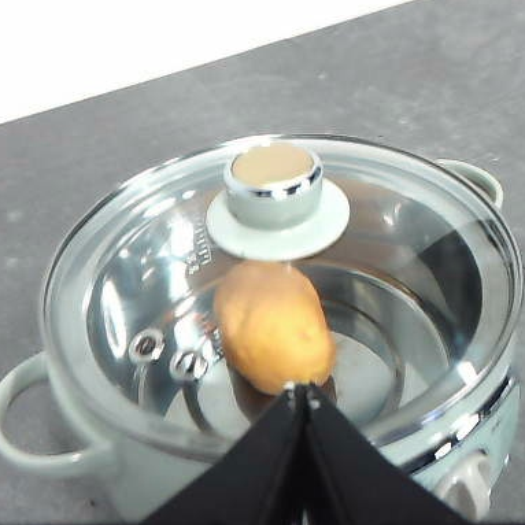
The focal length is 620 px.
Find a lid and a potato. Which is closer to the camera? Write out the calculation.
Lid: at (409, 258), depth ~ 40.1 cm
Potato: at (278, 343), depth ~ 33.3 cm
Comparison: 33.3 < 40.1
Closer: potato
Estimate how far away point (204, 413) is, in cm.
36.4
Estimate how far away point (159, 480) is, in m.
0.269
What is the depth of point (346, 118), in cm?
69.6
